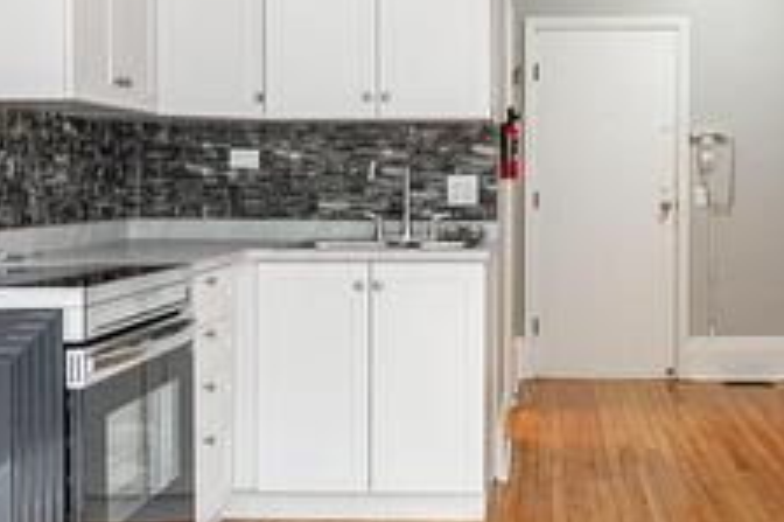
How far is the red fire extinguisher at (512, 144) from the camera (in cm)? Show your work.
Edge pixels: (511, 107), (510, 181)
True size: about 30.7 cm
Size in pixels = sqrt((511 - 510)^2 + (181 - 107)^2) = 74 px
Focal length: about 1180 px
Depth = focal length * true size / size in pixels = 1180 * 30.7 / 74 = 489.5 cm
